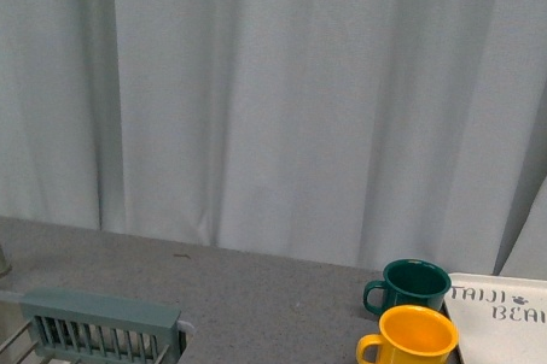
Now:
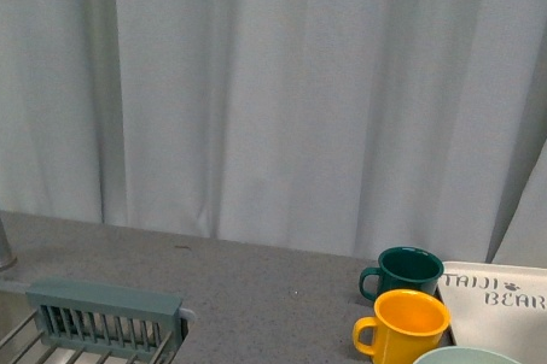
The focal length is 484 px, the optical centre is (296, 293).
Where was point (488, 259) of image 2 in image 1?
[495, 271]
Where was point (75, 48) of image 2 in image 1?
[72, 51]
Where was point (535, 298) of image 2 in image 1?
[544, 312]
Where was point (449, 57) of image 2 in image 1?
[459, 63]
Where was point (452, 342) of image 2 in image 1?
[459, 361]
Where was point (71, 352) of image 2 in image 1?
[67, 363]
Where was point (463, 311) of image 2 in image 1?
[470, 326]
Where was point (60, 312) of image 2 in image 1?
[55, 323]
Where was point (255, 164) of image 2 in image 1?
[257, 171]
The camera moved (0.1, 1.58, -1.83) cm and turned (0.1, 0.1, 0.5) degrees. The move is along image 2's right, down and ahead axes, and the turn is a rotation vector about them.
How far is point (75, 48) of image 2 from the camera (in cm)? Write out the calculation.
Same point in image 1: (72, 51)
Lens distortion: small
Corrected for the turn = (72, 51) rotated by (-0.1, -0.1, -0.5) degrees = (69, 54)
Disparity in x = 69 - 75 = -6 px, too small to triangulate
Depth by eye: about 61.0 cm
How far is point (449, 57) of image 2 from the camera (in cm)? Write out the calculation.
Same point in image 1: (459, 63)
Lens distortion: small
Corrected for the turn = (459, 63) rotated by (-0.1, -0.1, -0.5) degrees = (456, 63)
Disparity in x = 456 - 449 = 7 px, too small to triangulate
Depth by eye: about 54.8 cm
